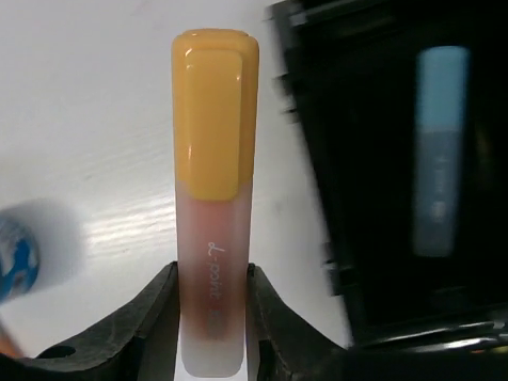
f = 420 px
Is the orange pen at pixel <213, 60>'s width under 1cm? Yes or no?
No.
